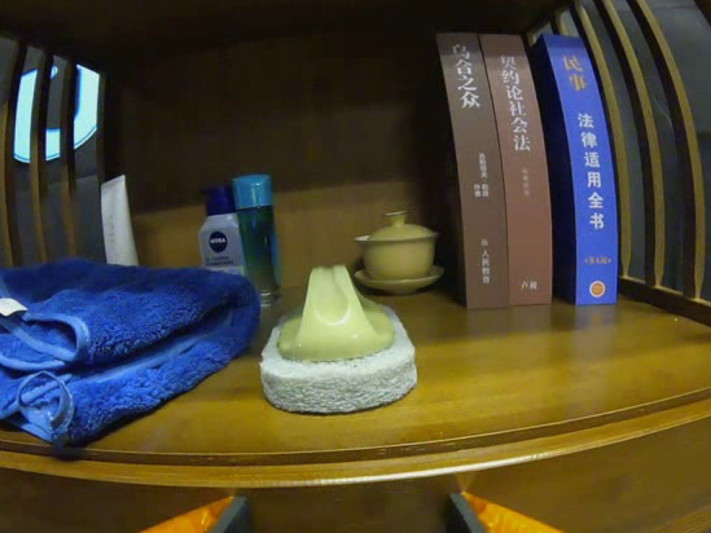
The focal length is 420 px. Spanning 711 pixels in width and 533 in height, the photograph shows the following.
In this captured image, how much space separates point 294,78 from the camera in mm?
453

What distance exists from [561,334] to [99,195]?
1.563 feet

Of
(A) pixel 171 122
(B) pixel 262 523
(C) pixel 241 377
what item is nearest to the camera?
(B) pixel 262 523

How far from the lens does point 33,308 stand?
0.203m

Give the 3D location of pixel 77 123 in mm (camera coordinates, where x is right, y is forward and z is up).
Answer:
(-320, 393, 211)

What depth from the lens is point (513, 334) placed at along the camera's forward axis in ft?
0.812

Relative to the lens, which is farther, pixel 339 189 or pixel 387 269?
pixel 339 189

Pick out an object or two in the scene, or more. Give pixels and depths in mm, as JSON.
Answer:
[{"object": "saucer", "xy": [400, 285], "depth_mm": 379}, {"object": "wooden cabinet", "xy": [345, 498], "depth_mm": 118}, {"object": "handle", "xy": [338, 349], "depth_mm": 174}, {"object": "folded blue towel", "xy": [92, 343], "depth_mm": 163}]

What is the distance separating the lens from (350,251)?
48.2cm

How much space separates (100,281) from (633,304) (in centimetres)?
39.5

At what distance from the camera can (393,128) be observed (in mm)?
461

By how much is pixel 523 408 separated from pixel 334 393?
0.077 meters

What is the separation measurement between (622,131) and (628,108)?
0.104 feet

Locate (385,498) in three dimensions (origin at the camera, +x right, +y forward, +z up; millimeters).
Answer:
(10, 118, -86)

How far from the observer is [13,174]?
0.903 feet

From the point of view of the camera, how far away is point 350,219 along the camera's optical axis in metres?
0.477

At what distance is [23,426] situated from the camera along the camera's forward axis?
0.470 ft

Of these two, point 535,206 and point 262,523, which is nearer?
point 262,523
